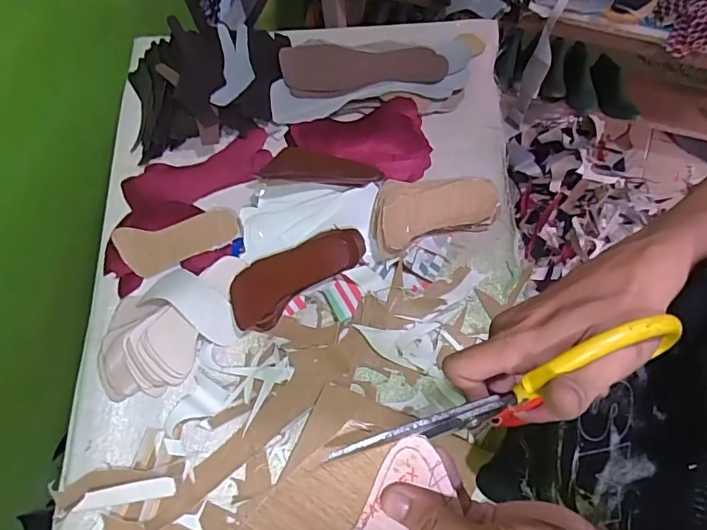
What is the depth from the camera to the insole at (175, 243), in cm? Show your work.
Edges: (118, 254), (240, 231)
Real span across the view ≈ 17.7 cm
Apparent span = √((240 − 118)² + (254 − 231)²) = 124 px
Focal length ≈ 500 px
Depth = focal length × real span / apparent span = 500 × 17.7 / 124 = 71.4 cm
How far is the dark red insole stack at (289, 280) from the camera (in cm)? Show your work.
Edges: (234, 322), (358, 230)
Real span across the view ≈ 21.1 cm
Apparent span = √((358 − 234)² + (322 − 230)²) = 154 px
Depth = focal length × real span / apparent span = 500 × 21.1 / 154 = 68.5 cm
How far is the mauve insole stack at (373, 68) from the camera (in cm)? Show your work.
Edges: (280, 70), (448, 70)
Real span across the view ≈ 26.6 cm
Apparent span = 448 − 280 = 168 px
Depth = focal length × real span / apparent span = 500 × 26.6 / 168 = 79.2 cm
